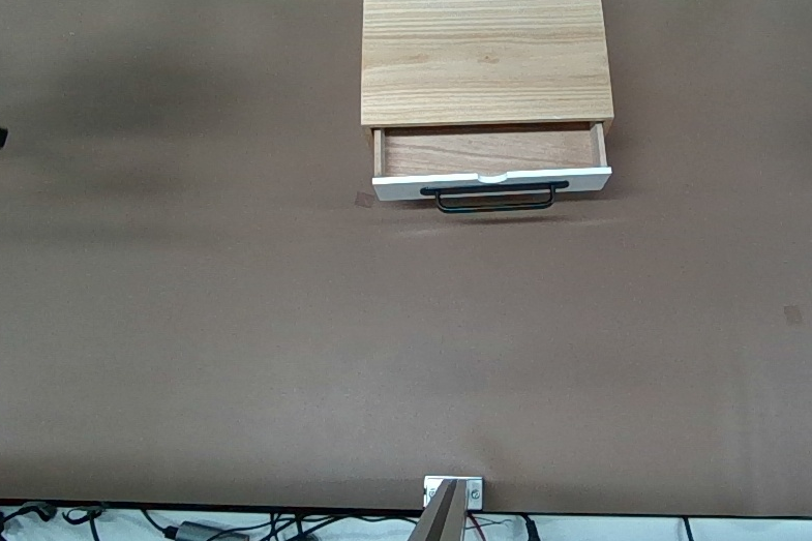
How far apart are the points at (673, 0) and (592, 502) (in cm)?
86.0
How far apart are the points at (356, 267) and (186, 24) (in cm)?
55.7
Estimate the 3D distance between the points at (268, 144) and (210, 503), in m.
0.56
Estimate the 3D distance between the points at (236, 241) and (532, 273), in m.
0.48
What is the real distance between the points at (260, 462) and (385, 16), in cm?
67.3
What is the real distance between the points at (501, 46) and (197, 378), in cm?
67.1
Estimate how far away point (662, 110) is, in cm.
116.3
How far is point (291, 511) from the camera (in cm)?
96.3
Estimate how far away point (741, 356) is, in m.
1.02
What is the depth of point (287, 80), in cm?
118.5
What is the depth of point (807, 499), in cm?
96.5
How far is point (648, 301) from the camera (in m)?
1.06
